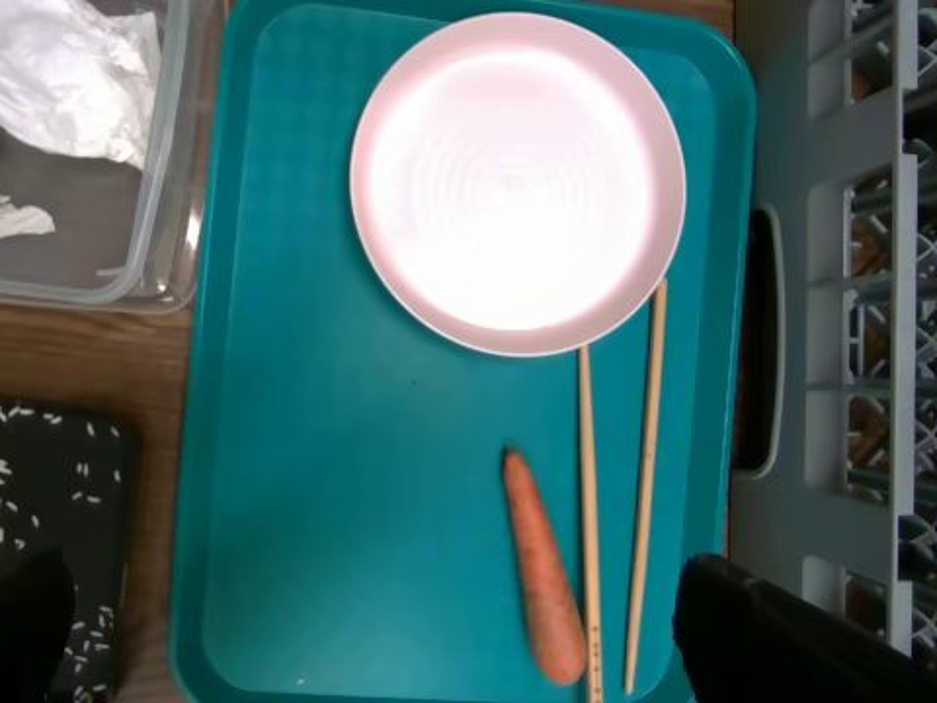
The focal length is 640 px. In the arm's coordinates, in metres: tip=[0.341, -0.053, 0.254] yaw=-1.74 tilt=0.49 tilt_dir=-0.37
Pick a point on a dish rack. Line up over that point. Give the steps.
Dish rack: pixel (867, 504)
Going straight down, the gripper lands at: (325, 427)
Gap right in the image: about 0.247 m
Gap up in the image: about -0.028 m
Image right, in the arm's axes = (cos(yaw), sin(yaw)) = (cos(-1.74), sin(-1.74)) = (-0.168, -0.986)
Image up, in the arm's axes = (-sin(yaw), cos(yaw)) = (0.986, -0.168)
Move = gap right * image right + gap up * image up = 0.247 * (-0.168, -0.986) + (-0.028) * (0.986, -0.168) = (-0.069, -0.239) m
New position = tip + move = (0.341, -0.053) + (-0.069, -0.239) = (0.272, -0.292) m
Length of the move = sqrt((-0.069)^2 + (-0.239)^2) = 0.249 m
Lined up before the move (within 0.02 m)? 0.249 >= 0.02, so no
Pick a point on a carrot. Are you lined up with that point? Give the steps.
Carrot: pixel (555, 623)
Going straight down, the gripper lands at: (325, 427)
Gap right in the image: about 0.123 m
Gap up in the image: about -0.102 m
Image right, in the arm's axes = (cos(yaw), sin(yaw)) = (cos(-1.74), sin(-1.74)) = (-0.168, -0.986)
Image up, in the arm's axes = (-sin(yaw), cos(yaw)) = (0.986, -0.168)
Move = gap right * image right + gap up * image up = 0.123 * (-0.168, -0.986) + (-0.102) * (0.986, -0.168) = (-0.121, -0.104) m
New position = tip + move = (0.341, -0.053) + (-0.121, -0.104) = (0.220, -0.157) m
Length of the move = sqrt((-0.121)^2 + (-0.104)^2) = 0.160 m
Lined up (within 0.02 m)? 0.160 >= 0.02, so no
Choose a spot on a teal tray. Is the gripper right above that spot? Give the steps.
Teal tray: pixel (346, 604)
Going straight down, the gripper lands at: (325, 427)
Gap right in the image: about 0.013 m
Gap up in the image: about -0.098 m
Image right, in the arm's axes = (cos(yaw), sin(yaw)) = (cos(-1.74), sin(-1.74)) = (-0.168, -0.986)
Image up, in the arm's axes = (-sin(yaw), cos(yaw)) = (0.986, -0.168)
Move = gap right * image right + gap up * image up = 0.013 * (-0.168, -0.986) + (-0.098) * (0.986, -0.168) = (-0.099, 0.004) m
New position = tip + move = (0.341, -0.053) + (-0.099, 0.004) = (0.242, -0.049) m
Length of the move = sqrt((-0.099)^2 + 0.004^2) = 0.099 m
Lined up (within 0.02 m)? 0.099 >= 0.02, so no
